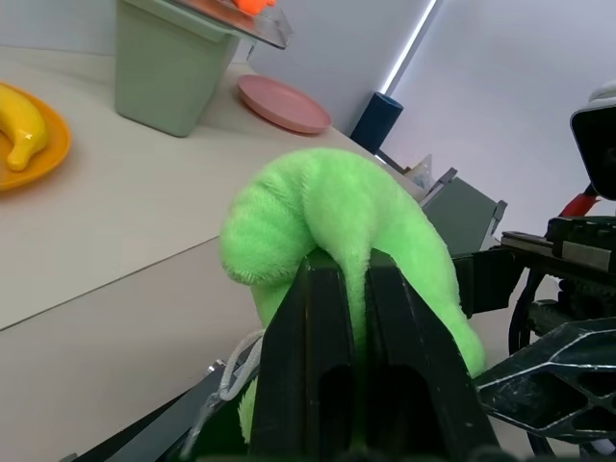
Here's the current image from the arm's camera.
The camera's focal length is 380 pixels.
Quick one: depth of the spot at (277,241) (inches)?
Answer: 3.7 in
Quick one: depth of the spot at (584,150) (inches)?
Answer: 5.8 in
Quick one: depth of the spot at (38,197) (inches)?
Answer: 12.3 in
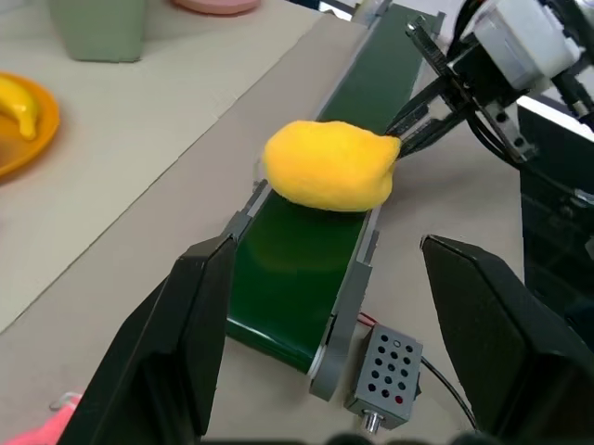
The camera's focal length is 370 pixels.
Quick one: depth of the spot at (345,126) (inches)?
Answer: 10.1 in
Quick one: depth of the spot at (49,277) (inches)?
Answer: 11.5 in
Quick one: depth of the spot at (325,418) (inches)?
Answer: 10.0 in
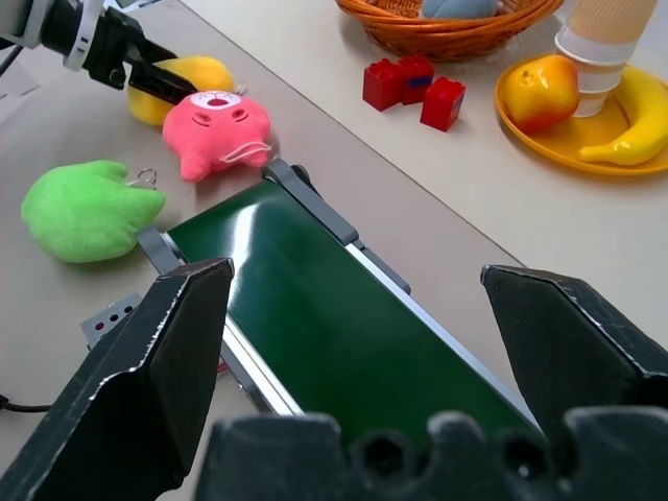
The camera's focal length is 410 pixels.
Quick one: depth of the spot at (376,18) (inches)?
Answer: 17.3 in
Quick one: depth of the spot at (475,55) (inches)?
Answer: 19.2 in
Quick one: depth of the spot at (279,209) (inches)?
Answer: 10.6 in
